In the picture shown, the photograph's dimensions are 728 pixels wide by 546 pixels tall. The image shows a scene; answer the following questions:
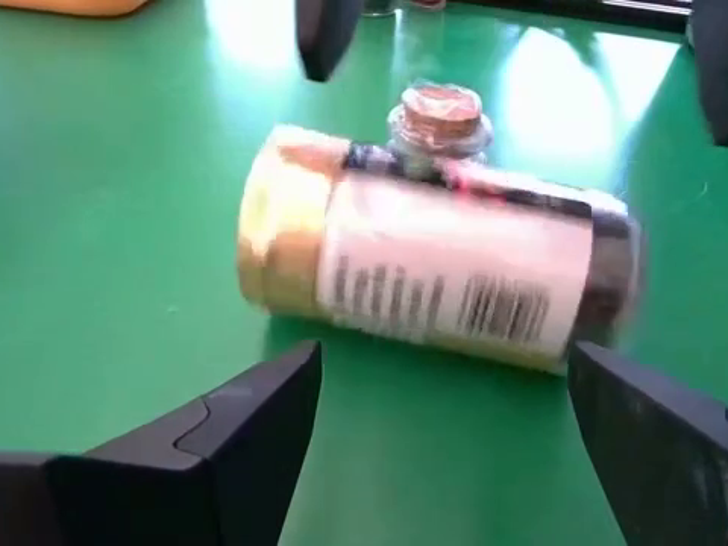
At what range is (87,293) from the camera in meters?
0.178

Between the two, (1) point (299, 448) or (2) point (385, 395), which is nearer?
(1) point (299, 448)

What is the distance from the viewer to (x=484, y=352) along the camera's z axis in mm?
139

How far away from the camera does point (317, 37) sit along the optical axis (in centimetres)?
8.7

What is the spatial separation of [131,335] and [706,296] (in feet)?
0.709

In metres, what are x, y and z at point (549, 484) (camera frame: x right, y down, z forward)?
(0.052, 0.059, 0.133)

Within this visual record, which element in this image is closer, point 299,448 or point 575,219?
point 299,448

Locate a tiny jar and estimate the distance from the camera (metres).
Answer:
[439,123], 0.136 metres

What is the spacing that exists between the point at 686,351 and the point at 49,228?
247 mm

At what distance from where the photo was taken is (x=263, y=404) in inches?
2.97

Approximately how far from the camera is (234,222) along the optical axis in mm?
210

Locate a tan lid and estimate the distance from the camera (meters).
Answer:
[281, 225], 0.134 meters

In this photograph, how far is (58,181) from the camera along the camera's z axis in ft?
0.738

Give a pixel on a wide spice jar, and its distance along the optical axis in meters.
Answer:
(437, 260), 0.128 meters

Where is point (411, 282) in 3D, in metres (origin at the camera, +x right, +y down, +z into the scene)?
(0.013, 0.003, 0.130)

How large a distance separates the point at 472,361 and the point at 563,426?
35 mm

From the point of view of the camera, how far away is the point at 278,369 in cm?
8.9

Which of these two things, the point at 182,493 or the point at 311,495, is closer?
the point at 182,493

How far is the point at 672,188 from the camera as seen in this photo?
0.808 ft

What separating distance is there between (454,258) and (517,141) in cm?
17.3
